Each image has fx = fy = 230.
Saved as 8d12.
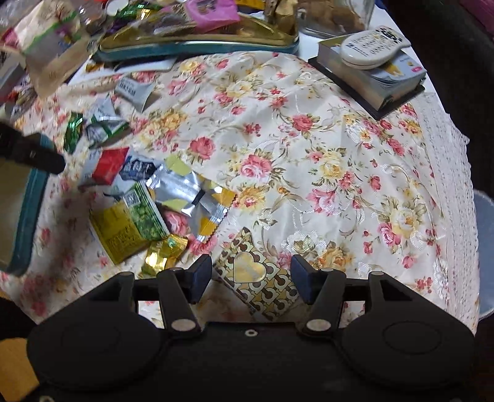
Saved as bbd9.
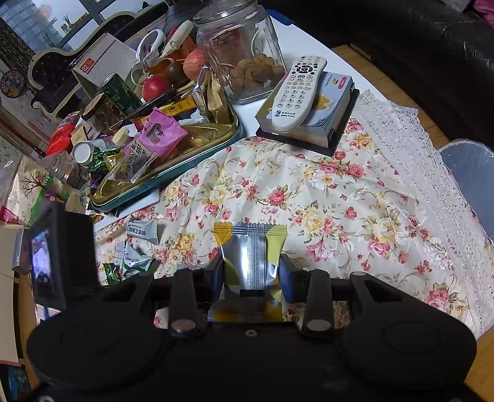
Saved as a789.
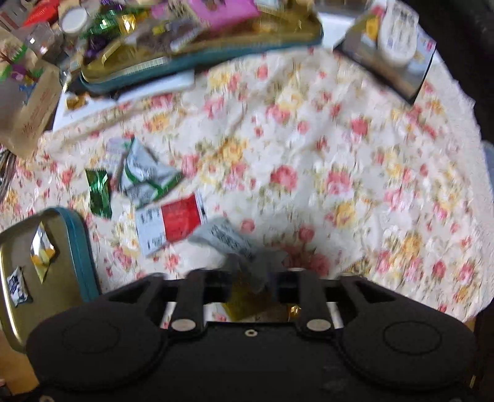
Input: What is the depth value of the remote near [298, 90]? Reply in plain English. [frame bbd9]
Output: 28.3 cm.
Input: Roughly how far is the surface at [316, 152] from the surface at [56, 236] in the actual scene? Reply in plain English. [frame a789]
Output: My estimate is 33.8 cm.
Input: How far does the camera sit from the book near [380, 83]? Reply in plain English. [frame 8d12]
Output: I'd estimate 20.3 cm.
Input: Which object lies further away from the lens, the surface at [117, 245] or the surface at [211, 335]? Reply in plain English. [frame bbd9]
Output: That's the surface at [117, 245].
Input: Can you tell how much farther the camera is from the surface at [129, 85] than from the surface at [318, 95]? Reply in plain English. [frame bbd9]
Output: Looks like 23.6 cm.
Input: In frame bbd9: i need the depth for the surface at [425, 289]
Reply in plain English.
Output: It's 18.4 cm away.
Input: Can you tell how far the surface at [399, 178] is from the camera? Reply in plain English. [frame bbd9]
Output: Somewhere near 24.9 cm.
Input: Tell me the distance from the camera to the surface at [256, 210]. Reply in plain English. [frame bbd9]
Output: About 30.0 cm from the camera.
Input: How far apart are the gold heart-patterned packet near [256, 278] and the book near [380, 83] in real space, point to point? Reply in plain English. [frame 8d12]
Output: approx 23.9 cm
